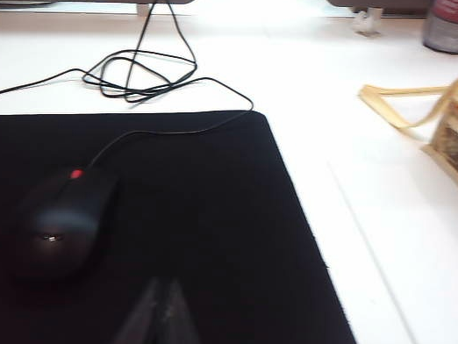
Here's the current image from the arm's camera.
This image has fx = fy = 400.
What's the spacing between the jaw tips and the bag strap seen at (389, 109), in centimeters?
40.5
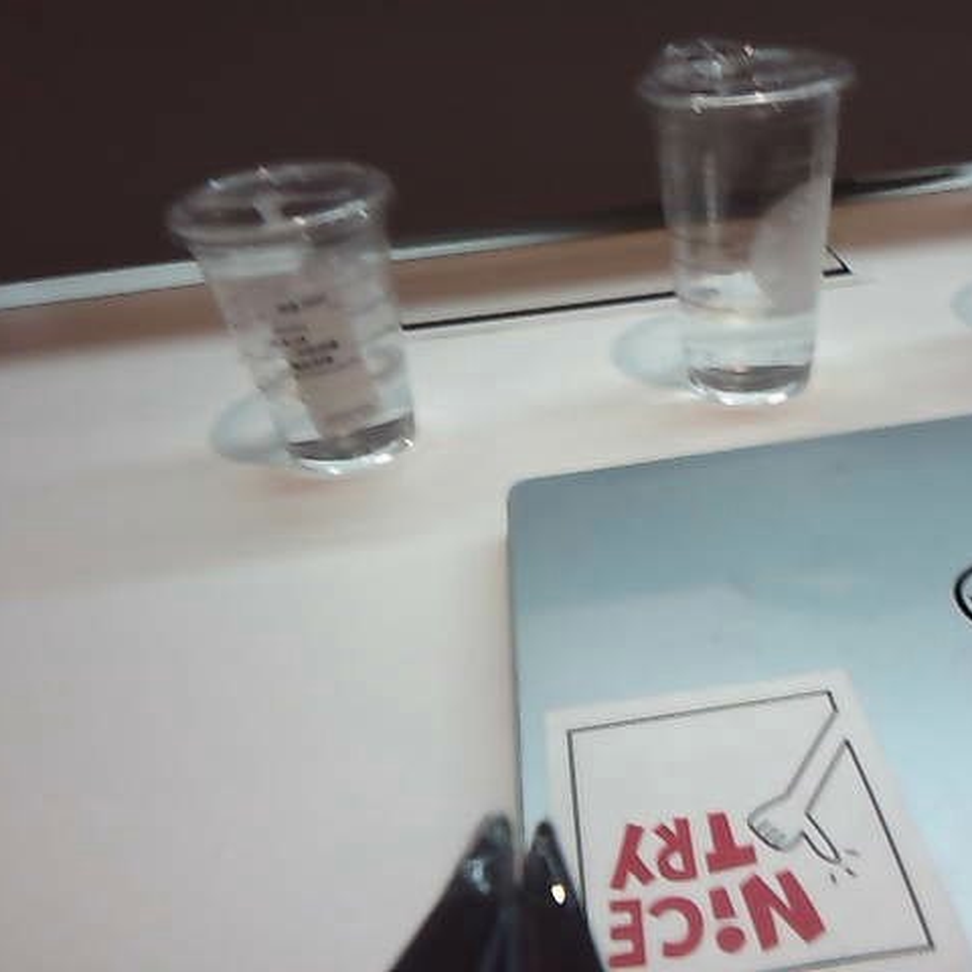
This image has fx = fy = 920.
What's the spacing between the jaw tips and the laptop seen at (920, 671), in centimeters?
20.5
